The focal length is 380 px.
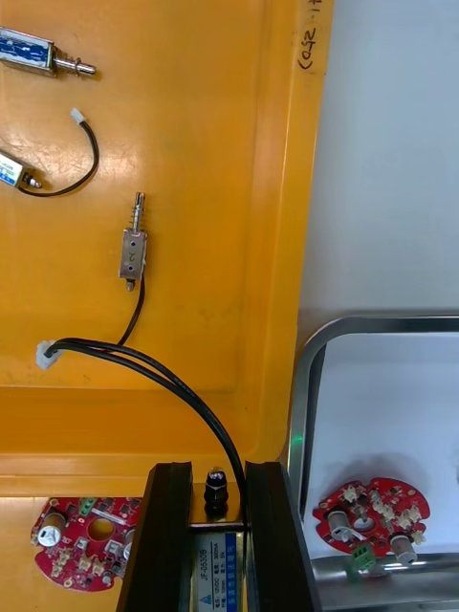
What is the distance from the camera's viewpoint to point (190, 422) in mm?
242

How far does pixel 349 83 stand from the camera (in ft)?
0.76

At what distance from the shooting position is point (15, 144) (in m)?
0.23

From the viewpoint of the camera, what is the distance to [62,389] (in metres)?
0.27

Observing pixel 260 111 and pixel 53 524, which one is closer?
pixel 260 111

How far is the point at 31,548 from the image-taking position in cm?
29.6

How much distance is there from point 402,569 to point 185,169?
37.5 cm

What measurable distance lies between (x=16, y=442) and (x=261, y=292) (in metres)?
0.16

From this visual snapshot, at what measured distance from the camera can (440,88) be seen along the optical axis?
0.24 meters

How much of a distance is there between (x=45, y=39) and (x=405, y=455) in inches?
14.90

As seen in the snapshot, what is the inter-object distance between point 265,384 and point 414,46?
0.23 m

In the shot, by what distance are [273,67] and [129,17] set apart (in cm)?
9.1

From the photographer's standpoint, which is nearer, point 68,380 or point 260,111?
point 260,111

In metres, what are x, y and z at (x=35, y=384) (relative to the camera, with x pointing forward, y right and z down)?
(0.264, -0.131, 0.062)

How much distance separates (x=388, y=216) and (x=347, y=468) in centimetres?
19.9

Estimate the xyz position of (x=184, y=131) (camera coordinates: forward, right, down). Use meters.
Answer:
(0.230, -0.022, -0.102)

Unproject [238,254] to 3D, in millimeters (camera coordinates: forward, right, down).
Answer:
(252, 12, -28)

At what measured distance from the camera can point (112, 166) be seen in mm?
232

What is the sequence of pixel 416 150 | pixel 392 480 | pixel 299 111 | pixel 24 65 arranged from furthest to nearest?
pixel 392 480
pixel 416 150
pixel 24 65
pixel 299 111

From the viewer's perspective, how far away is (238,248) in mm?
251

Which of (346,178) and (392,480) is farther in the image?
(392,480)

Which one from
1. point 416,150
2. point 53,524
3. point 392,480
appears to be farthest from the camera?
point 392,480

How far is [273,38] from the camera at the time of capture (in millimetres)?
202
